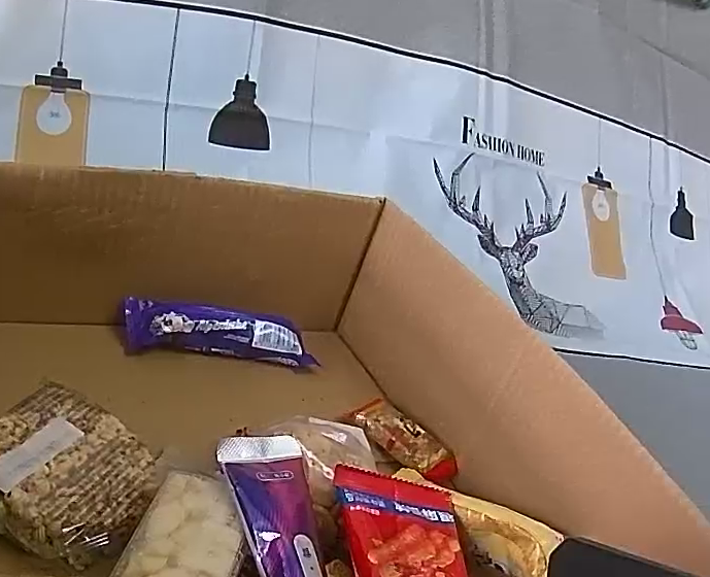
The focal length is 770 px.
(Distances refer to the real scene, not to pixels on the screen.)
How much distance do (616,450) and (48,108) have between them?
0.506 m

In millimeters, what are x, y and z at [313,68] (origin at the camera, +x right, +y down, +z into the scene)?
(-31, -208, 708)

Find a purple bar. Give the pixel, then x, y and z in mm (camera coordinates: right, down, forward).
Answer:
(220,331), at (-80, 25, 453)

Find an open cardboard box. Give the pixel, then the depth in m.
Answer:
(470, 329), 0.429 m

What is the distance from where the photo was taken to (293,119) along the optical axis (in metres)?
0.705

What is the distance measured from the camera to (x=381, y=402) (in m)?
0.454

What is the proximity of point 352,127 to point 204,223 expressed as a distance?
0.317 m

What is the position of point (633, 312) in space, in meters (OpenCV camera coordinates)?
(0.326, 0.016, 0.858)

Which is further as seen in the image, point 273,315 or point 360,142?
point 360,142

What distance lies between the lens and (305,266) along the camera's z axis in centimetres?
50.2

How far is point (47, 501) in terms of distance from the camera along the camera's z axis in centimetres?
28.6

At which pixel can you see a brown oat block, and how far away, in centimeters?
[55,474], 29.9 centimeters

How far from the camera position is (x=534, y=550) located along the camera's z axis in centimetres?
33.1

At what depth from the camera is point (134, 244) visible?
0.438 m

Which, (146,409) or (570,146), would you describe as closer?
(146,409)

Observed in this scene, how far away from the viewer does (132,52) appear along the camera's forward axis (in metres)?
0.628

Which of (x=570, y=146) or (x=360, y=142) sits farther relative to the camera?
(x=570, y=146)

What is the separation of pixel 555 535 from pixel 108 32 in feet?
1.727

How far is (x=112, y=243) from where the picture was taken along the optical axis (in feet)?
1.416

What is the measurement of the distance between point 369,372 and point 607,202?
514mm
